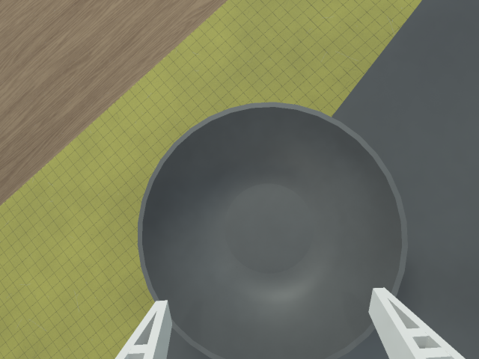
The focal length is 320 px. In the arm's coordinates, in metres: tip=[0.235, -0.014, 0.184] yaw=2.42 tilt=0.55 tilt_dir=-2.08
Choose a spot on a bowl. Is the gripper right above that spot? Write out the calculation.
Bowl: at (272, 234)
Spot straight below the gripper: (275, 260)
Error right in the image ≈ -0.001 m
Error up in the image ≈ 0.019 m
Image right, in the arm's axes = (cos(yaw), sin(yaw)) = (cos(2.42), sin(2.42)) = (-0.751, 0.661)
Image up, in the arm's axes = (-sin(yaw), cos(yaw)) = (-0.661, -0.751)
Move = error right × image right + error up × image up = -0.001 × (-0.751, 0.661) + 0.019 × (-0.661, -0.751) = (-0.012, -0.015) m
Target = tip + move = (0.235, -0.014) + (-0.012, -0.015) = (0.223, -0.029) m
Distance to move = √((-0.012)² + (-0.015)²) = 0.019 m
Lined up (within 0.02 m)? 0.019 < 0.02, so yes
